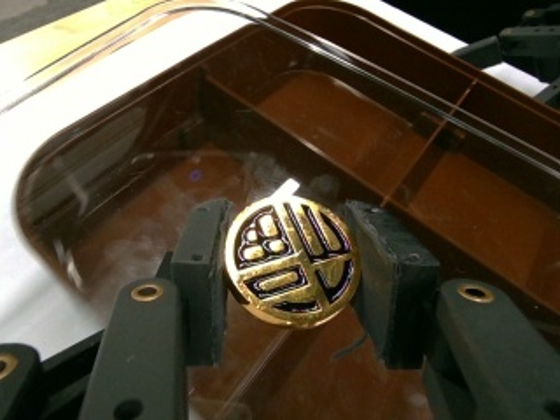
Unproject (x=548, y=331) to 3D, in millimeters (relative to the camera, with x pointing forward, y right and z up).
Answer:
(182, 123, -56)

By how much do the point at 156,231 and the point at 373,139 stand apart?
6.49 inches

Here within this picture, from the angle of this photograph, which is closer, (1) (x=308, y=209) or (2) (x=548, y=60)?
(1) (x=308, y=209)

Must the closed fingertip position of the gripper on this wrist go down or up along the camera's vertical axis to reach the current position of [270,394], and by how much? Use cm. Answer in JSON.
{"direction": "down", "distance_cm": 7.8}

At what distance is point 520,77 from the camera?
14.17 inches

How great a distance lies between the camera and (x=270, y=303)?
0.086m

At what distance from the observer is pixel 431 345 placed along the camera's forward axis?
0.074 m

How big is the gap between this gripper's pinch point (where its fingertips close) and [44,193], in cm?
12.1

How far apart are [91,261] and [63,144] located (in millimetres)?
61

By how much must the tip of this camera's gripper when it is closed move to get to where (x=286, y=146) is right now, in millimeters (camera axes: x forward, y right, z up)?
(96, 1, 43)

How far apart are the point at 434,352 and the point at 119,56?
29.9cm

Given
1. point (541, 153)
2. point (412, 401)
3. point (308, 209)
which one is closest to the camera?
point (308, 209)

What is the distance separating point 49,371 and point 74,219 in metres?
0.152

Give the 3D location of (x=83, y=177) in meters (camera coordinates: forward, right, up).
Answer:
(0.184, -0.099, 0.016)

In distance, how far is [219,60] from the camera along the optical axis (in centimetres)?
22.5

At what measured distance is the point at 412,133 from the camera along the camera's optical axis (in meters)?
0.287

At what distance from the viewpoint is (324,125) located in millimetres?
276

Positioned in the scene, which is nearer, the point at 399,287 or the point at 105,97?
the point at 399,287

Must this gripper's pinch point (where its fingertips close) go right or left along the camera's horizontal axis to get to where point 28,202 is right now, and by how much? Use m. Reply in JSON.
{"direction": "left", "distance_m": 0.109}

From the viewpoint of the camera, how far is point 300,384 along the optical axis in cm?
18.0

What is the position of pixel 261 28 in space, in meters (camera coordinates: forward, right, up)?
(0.243, -0.012, 0.116)

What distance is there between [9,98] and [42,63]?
0.040 metres

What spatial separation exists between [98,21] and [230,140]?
0.586 feet

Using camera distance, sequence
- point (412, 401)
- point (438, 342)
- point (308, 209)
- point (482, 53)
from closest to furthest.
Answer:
point (438, 342) < point (308, 209) < point (412, 401) < point (482, 53)

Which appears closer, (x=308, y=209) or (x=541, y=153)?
(x=308, y=209)

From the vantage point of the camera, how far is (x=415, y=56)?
26.3 cm

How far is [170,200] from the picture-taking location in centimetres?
21.5
